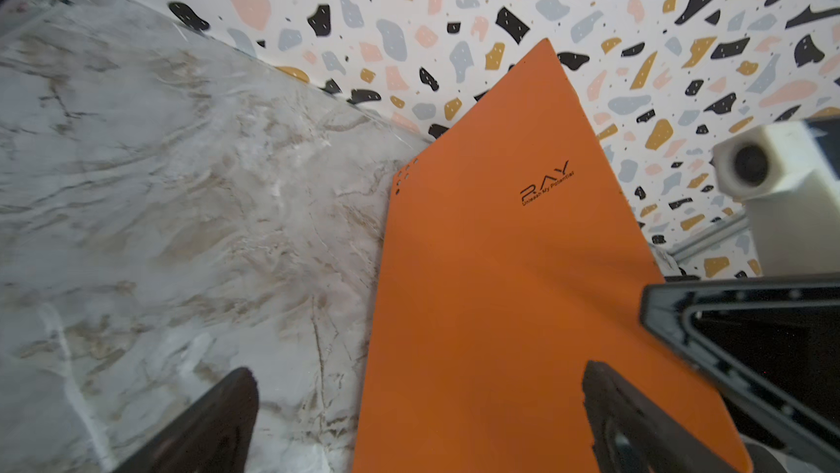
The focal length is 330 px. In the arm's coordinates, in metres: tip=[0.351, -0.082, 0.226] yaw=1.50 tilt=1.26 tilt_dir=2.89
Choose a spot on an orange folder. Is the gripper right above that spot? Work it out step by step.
Orange folder: at (517, 260)
Spot straight below the gripper: (275, 471)
Gap right in the image ≈ 0.092 m
Gap up in the image ≈ 0.088 m
Image right, in the arm's axes = (cos(yaw), sin(yaw)) = (cos(1.50), sin(1.50)) = (0.071, 0.997)
Image up, in the arm's axes = (-sin(yaw), cos(yaw)) = (-0.997, 0.071)
Move = gap right × image right + gap up × image up = 0.092 × (0.071, 0.997) + 0.088 × (-0.997, 0.071) = (-0.081, 0.098) m
Target = tip + move = (0.351, -0.082) + (-0.081, 0.098) = (0.270, 0.016) m
Length of the move = √((-0.081)² + 0.098²) = 0.127 m
Lined up (within 0.02 m)? 0.127 ≥ 0.02, so no
